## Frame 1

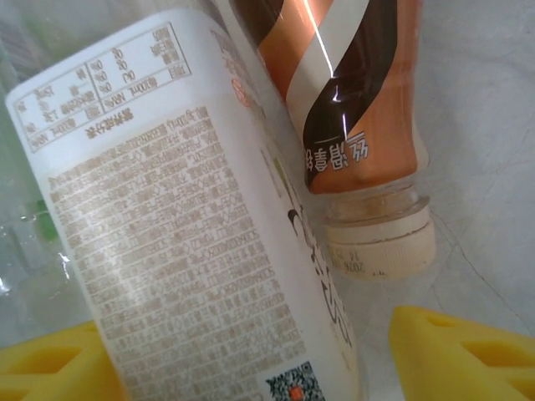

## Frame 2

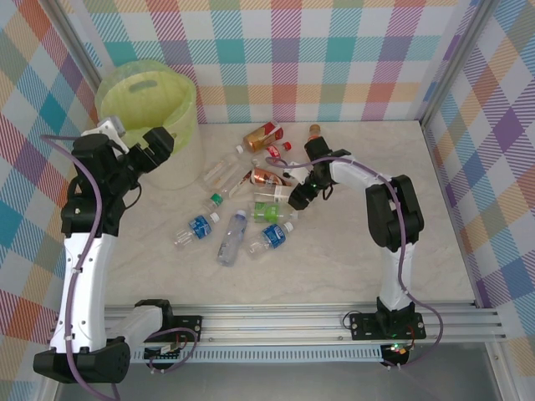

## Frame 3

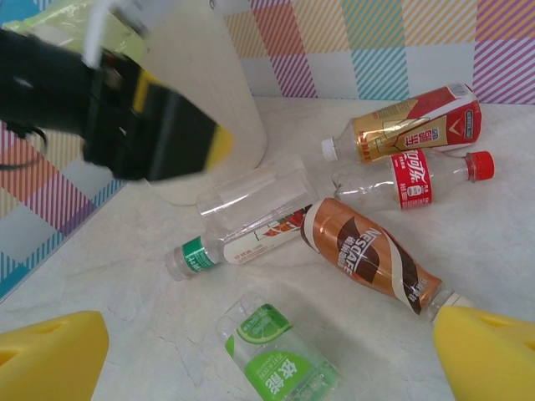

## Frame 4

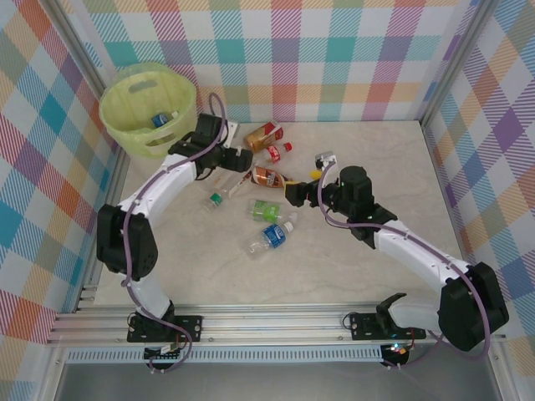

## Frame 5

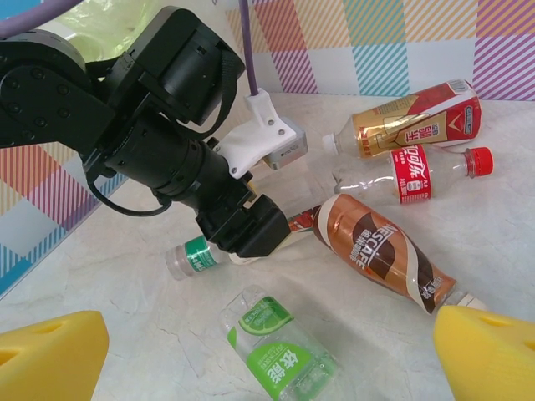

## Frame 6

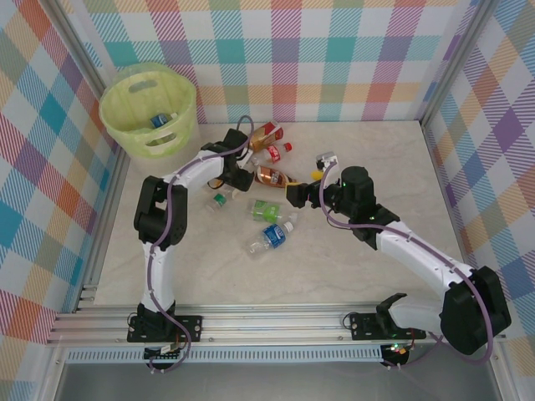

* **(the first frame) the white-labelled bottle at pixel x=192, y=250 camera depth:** 58 millimeters
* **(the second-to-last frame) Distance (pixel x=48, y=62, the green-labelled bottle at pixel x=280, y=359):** 252 millimeters
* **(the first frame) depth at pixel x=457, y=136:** 117 millimeters
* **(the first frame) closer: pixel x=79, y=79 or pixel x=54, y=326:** pixel x=79, y=79
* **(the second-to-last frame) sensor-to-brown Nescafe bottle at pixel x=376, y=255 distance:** 290 millimeters
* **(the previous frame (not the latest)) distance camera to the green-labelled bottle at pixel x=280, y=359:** 255 millimeters
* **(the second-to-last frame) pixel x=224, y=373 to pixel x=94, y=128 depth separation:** 116 millimeters
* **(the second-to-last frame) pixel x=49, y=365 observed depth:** 71 millimeters
